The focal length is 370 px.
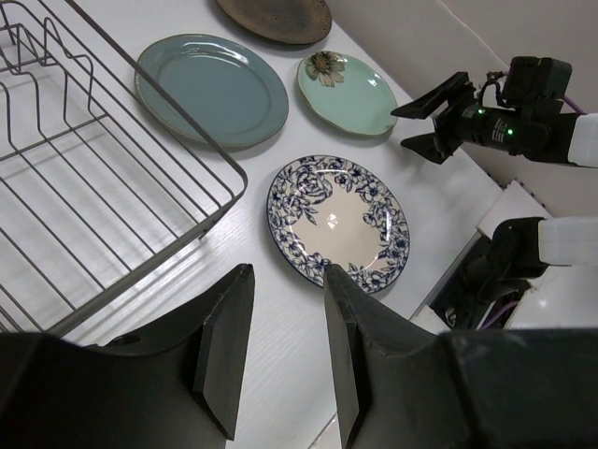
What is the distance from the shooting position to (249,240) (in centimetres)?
45.9

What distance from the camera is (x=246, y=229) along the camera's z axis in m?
0.465

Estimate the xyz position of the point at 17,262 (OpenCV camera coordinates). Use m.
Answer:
(-0.279, 0.032, 0.355)

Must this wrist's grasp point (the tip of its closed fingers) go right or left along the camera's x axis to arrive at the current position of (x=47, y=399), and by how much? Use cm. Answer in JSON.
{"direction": "left", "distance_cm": 1.9}

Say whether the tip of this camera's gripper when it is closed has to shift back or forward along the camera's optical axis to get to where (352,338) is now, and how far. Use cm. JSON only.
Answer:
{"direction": "back", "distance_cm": 7.5}

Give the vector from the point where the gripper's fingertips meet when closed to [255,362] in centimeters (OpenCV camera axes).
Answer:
(-4.4, 12.7, 24.6)

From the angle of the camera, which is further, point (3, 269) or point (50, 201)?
point (50, 201)

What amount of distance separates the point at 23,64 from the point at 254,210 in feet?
1.107

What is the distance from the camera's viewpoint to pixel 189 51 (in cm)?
55.7

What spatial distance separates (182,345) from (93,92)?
0.518 metres

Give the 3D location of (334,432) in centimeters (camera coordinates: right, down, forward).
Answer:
(3.6, 21.8, 39.1)

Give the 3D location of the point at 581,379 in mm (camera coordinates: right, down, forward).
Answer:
(24, 13, 31)

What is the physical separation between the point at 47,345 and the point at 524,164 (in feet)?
2.702

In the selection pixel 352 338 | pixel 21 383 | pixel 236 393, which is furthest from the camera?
pixel 236 393

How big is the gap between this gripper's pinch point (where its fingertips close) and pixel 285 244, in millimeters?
310

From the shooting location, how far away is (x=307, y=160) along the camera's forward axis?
1.736 ft

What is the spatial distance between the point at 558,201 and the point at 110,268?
77.0cm

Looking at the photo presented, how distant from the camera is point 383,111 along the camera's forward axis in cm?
66.9

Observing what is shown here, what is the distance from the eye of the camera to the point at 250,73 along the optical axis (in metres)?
0.587

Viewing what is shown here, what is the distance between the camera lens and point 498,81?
57.6 cm

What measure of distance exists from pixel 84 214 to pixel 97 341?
5.53 inches

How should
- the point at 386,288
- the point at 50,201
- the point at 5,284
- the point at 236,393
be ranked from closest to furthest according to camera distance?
the point at 236,393 → the point at 5,284 → the point at 50,201 → the point at 386,288

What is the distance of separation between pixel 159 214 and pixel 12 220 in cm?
14.2

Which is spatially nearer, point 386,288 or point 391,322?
point 391,322

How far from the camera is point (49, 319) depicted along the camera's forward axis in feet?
1.128

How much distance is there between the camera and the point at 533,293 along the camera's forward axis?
60.2 centimetres

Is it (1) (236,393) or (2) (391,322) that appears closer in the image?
(2) (391,322)
